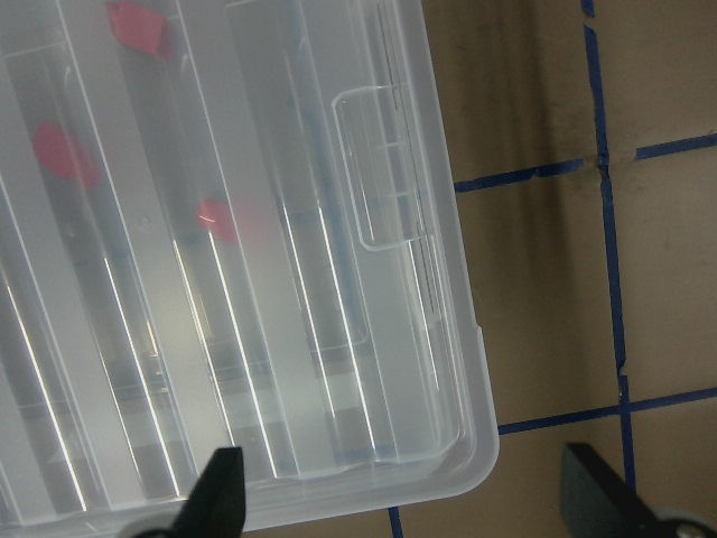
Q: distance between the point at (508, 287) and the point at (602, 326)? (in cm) 9.8 cm
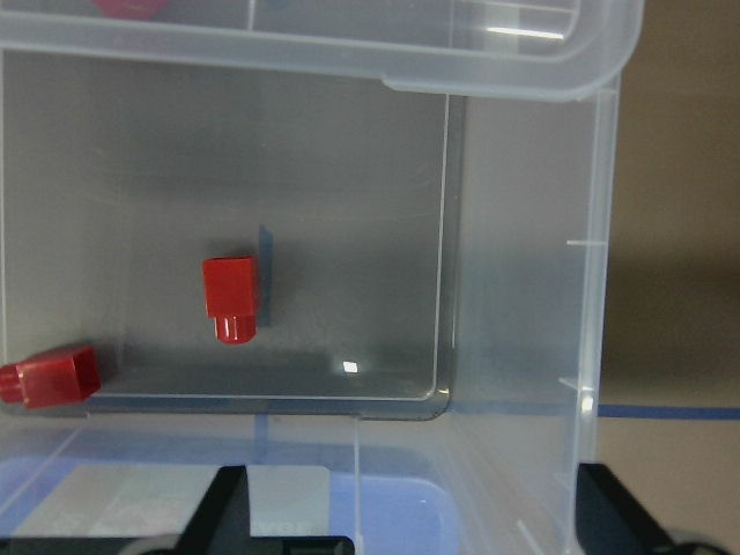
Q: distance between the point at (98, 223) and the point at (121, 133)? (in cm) 6.4 cm
